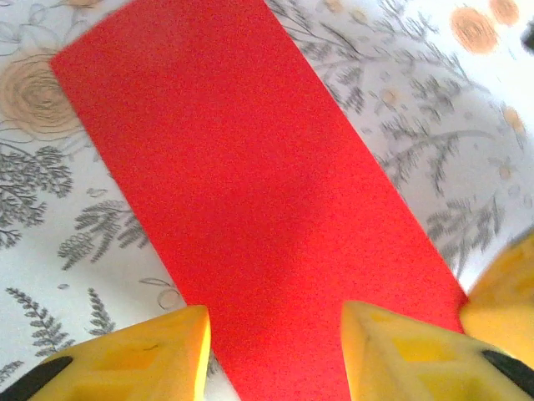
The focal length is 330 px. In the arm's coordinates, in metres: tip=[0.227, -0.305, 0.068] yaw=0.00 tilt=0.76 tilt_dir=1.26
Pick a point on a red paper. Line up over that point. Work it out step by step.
Red paper: pixel (275, 221)
Spot straight below the gripper: (244, 310)
Gap right in the picture ≈ 0.012 m
Gap up in the picture ≈ 0.038 m
Picture right, in the arm's axes = (cos(yaw), sin(yaw)) = (cos(0.00), sin(0.00)) = (1.000, 0.000)
Picture up, in the arm's axes = (-sin(yaw), cos(yaw)) = (0.000, 1.000)
Move = gap right × picture right + gap up × picture up = 0.012 × (1.000, 0.000) + 0.038 × (0.000, 1.000) = (0.012, 0.038) m
Target = tip + move = (0.227, -0.305) + (0.012, 0.038) = (0.239, -0.267) m
Length of the move = √(0.012² + 0.038²) = 0.040 m
Already lined up (within 0.02 m)? 0.040 ≥ 0.02, so no
